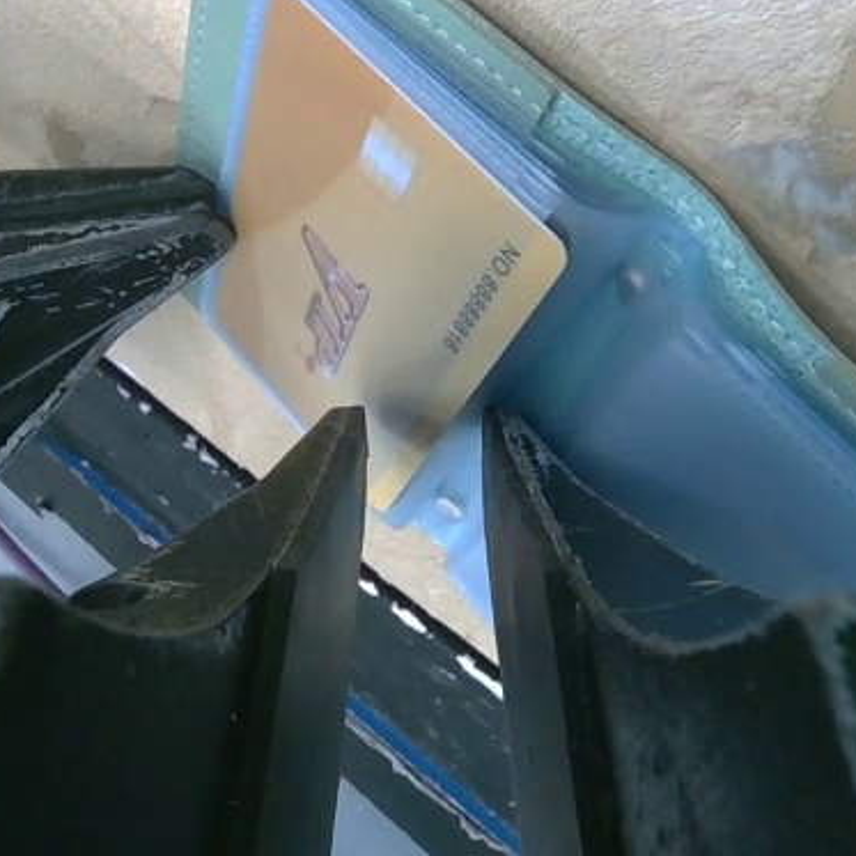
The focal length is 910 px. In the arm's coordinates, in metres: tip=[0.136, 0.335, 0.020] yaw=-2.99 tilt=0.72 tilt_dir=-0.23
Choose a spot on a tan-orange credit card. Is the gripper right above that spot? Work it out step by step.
Tan-orange credit card: pixel (382, 271)
Where the gripper would land: (423, 425)
Error right in the picture ≈ -0.008 m
Error up in the picture ≈ 0.028 m
Picture right, in the arm's axes = (cos(yaw), sin(yaw)) = (cos(-2.99), sin(-2.99)) = (-0.989, -0.151)
Picture up, in the arm's axes = (-sin(yaw), cos(yaw)) = (0.151, -0.989)
Move = error right · picture right + error up · picture up = -0.008 · (-0.989, -0.151) + 0.028 · (0.151, -0.989) = (0.012, -0.026) m
Target = tip + move = (0.136, 0.335) + (0.012, -0.026) = (0.148, 0.309) m
Length of the move = √(0.012² + (-0.026)²) = 0.029 m
Lined up (within 0.02 m)? 0.029 ≥ 0.02, so no
